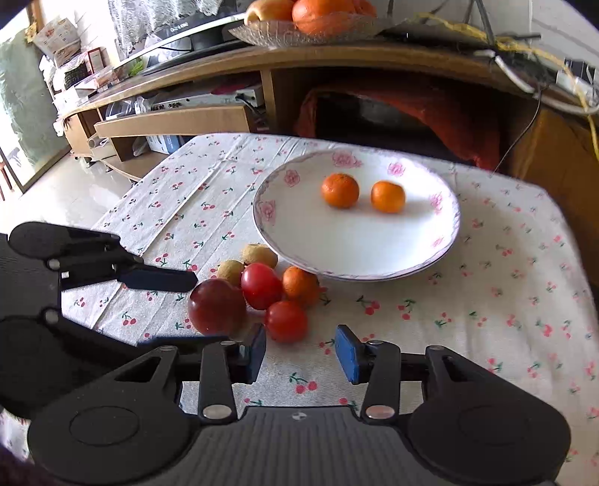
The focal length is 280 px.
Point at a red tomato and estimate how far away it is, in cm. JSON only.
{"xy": [285, 321], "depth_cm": 17.5}
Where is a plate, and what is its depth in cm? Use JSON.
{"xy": [358, 242], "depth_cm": 23.1}
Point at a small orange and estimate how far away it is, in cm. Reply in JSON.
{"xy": [388, 196], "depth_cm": 23.6}
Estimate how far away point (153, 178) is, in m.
0.35
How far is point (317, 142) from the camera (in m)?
0.35
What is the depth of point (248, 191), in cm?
30.3
